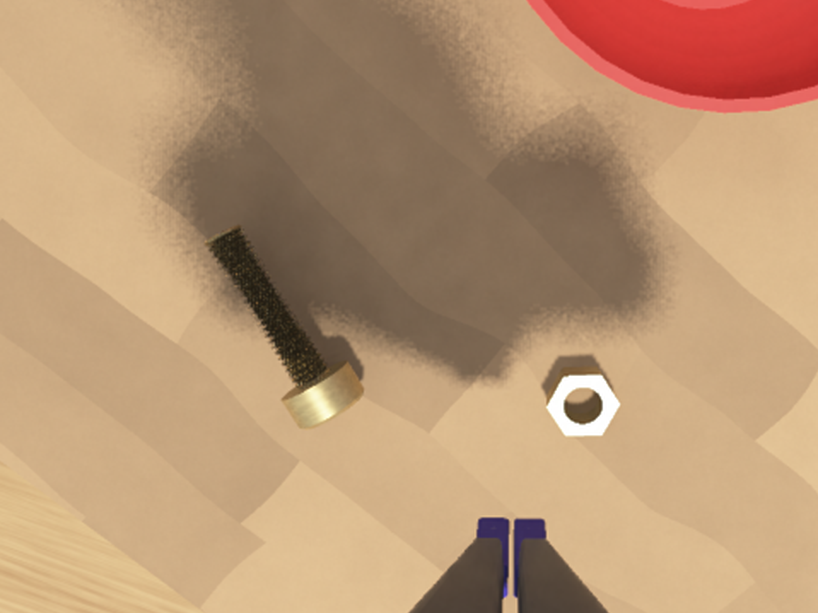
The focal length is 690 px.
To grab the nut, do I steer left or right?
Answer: Right.
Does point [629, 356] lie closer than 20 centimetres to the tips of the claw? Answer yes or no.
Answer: Yes.
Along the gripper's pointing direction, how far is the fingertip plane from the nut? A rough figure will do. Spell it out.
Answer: Six centimetres.
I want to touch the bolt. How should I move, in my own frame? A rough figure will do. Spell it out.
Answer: Left by six centimetres, up by three centimetres, forward by five centimetres.
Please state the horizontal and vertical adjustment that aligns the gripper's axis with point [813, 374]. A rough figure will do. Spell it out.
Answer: Right by ten centimetres, up by two centimetres.
